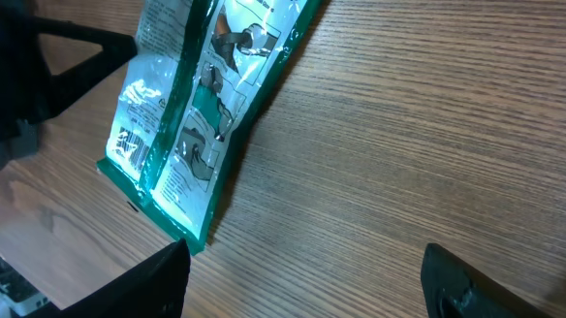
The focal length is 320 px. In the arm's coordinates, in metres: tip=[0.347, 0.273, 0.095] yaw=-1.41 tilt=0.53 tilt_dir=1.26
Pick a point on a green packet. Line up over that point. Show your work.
Green packet: at (225, 17)
Spot straight below the gripper: (388, 171)
Gap right in the image ≈ -0.110 m
Gap up in the image ≈ 0.093 m
Image right, in the arm's axes = (cos(yaw), sin(yaw)) = (cos(-1.41), sin(-1.41)) = (0.160, -0.987)
Image up, in the arm's axes = (-sin(yaw), cos(yaw)) = (0.987, 0.160)
Move = gap right * image right + gap up * image up = -0.110 * (0.160, -0.987) + 0.093 * (0.987, 0.160) = (0.074, 0.123) m
Target = tip + move = (0.347, 0.273) + (0.074, 0.123) = (0.421, 0.396) m
Distance to move = sqrt(0.074^2 + 0.123^2) = 0.144 m
Lined up before the move (within 0.02 m)? 0.144 >= 0.02, so no
